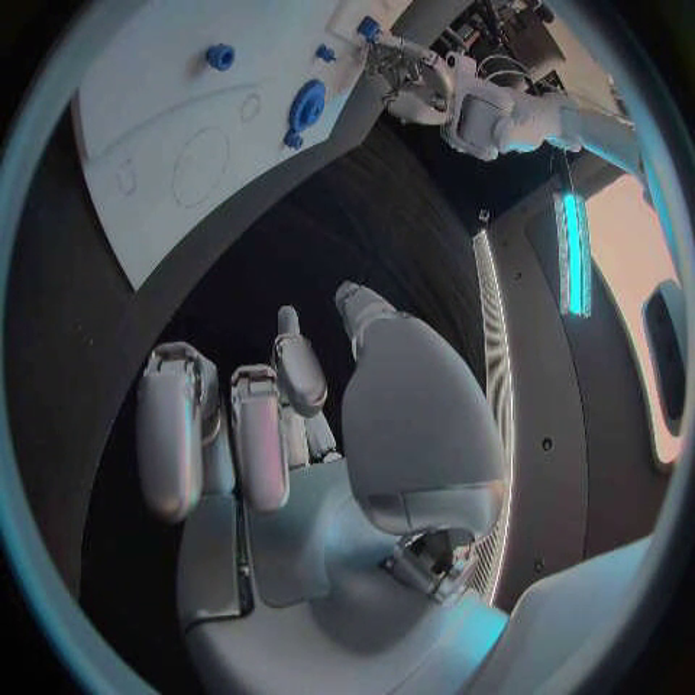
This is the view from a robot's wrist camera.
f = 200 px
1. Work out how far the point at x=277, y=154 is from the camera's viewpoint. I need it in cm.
about 21.1 cm
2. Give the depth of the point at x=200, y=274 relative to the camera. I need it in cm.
about 23.1 cm
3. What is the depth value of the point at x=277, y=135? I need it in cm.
about 17.9 cm
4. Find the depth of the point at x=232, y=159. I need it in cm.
about 14.4 cm
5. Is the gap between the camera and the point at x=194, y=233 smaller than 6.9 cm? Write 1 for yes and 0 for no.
0
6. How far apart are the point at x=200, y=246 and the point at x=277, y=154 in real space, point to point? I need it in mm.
about 143 mm
